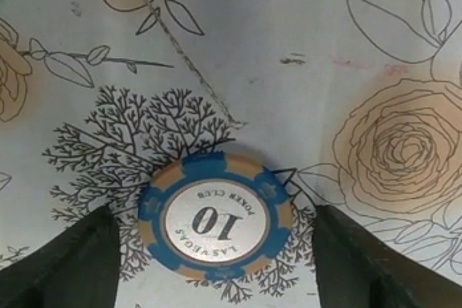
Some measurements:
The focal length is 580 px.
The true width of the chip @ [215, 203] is 0.04 m.
